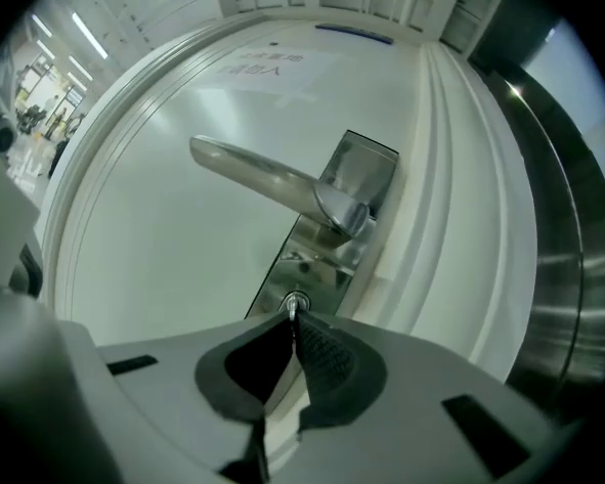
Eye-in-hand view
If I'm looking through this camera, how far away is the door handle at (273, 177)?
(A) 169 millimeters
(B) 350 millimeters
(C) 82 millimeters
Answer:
C
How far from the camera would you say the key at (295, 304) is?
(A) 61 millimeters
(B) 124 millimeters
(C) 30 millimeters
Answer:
B
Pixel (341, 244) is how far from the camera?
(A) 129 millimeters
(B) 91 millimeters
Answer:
A
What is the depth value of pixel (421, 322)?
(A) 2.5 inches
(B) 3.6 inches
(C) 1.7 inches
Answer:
B
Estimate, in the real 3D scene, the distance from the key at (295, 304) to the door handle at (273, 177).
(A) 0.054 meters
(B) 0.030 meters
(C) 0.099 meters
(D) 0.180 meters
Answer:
C
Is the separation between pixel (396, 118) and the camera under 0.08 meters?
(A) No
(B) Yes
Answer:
A
